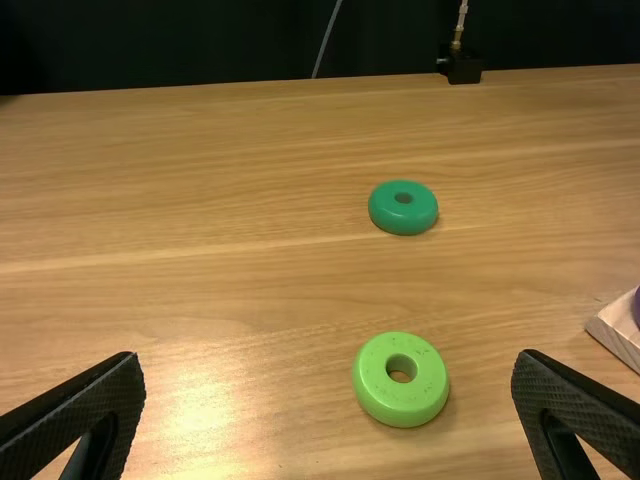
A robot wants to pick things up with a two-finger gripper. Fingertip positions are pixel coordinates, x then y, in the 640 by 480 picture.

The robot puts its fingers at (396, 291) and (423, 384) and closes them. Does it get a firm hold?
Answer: No

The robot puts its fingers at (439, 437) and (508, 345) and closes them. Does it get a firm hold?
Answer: No

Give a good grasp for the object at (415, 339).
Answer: [[335, 364], [464, 407]]

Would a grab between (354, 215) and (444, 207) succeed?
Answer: Yes

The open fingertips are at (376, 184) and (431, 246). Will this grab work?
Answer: Yes

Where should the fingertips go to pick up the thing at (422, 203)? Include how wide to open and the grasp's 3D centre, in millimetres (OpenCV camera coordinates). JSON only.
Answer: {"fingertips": [[355, 205], [449, 219]], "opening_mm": 79, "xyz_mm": [66, -22, 333]}

